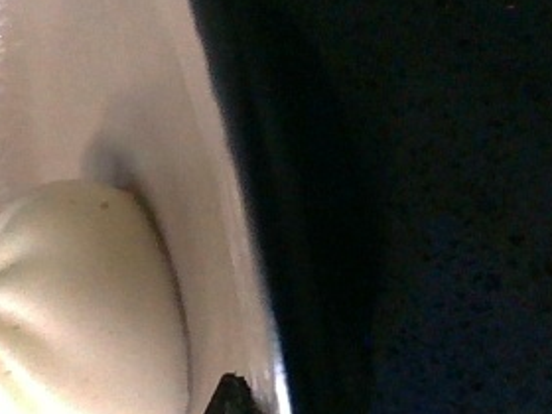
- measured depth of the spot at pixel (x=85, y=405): 13.6 cm
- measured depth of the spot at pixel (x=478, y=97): 12.4 cm
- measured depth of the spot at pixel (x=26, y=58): 18.6 cm
